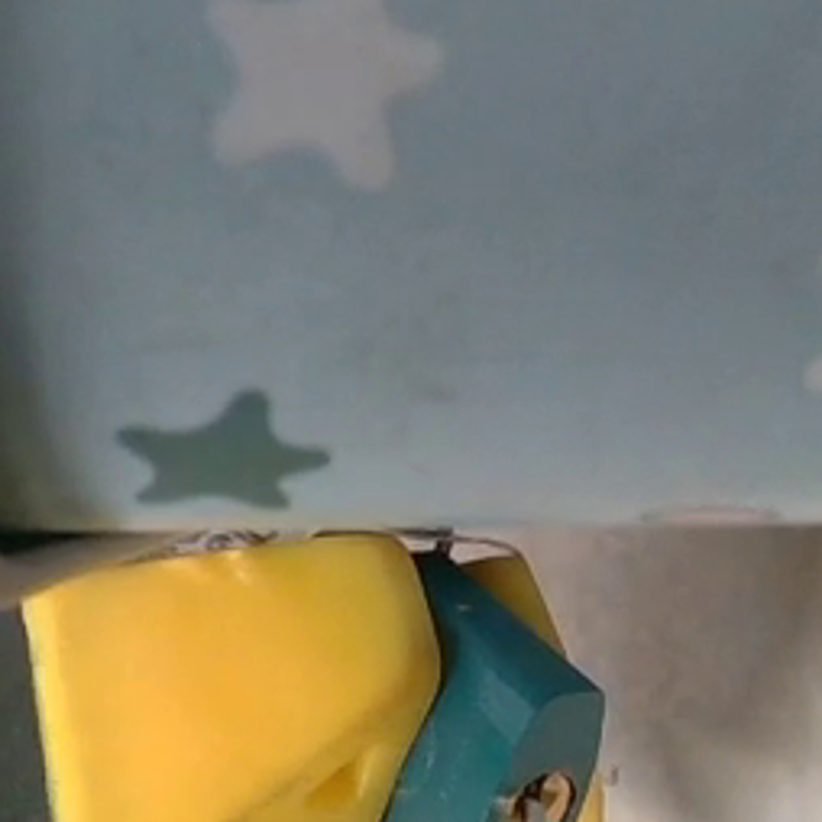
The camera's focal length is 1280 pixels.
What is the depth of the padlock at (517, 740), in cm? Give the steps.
Physical span ≈ 1.6 cm
Opposite edges: (422, 727), (595, 751)
Apparent span = sqrt((595 - 422)^2 + (751 - 727)^2) = 175 px
Depth = focal length * physical span / apparent span = 1280 * 1.6 / 175 = 11.7 cm
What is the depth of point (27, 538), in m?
0.069
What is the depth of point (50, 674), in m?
0.111
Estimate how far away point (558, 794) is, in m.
0.116
